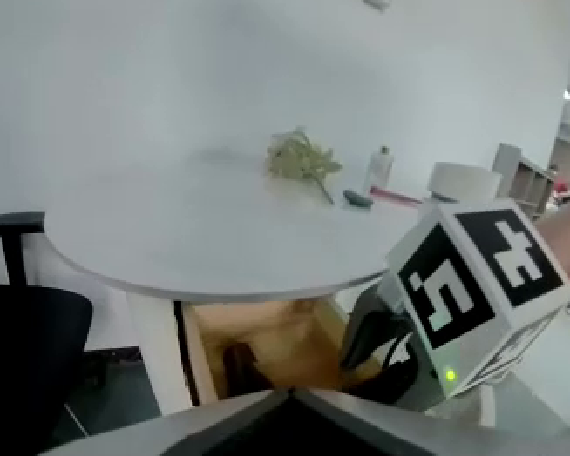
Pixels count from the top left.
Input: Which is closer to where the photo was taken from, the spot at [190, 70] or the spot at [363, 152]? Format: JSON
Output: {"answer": "spot at [190, 70]"}
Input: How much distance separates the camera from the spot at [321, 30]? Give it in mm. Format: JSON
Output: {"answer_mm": 666}
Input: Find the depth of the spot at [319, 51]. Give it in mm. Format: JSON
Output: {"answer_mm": 679}
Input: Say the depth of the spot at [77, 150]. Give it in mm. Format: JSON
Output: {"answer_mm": 528}
